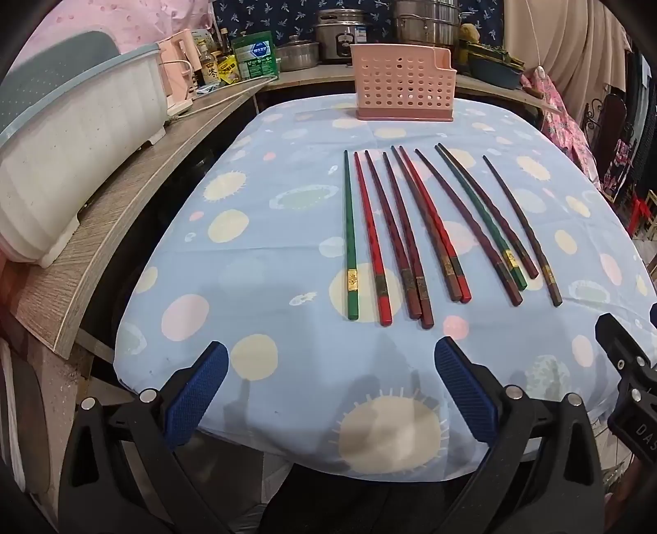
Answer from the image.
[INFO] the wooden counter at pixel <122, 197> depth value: 21.8 cm
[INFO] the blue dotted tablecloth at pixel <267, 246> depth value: 22.5 cm
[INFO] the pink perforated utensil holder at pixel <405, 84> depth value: 33.2 cm
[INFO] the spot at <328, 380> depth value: 14.7 cm
